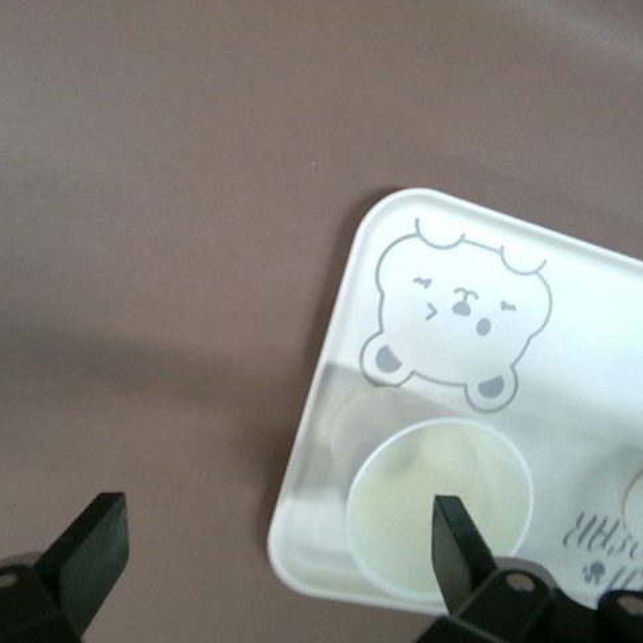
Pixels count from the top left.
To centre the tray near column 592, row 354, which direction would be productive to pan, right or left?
right
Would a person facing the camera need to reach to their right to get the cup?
no
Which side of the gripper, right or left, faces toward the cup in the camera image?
right
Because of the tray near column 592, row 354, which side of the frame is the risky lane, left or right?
right
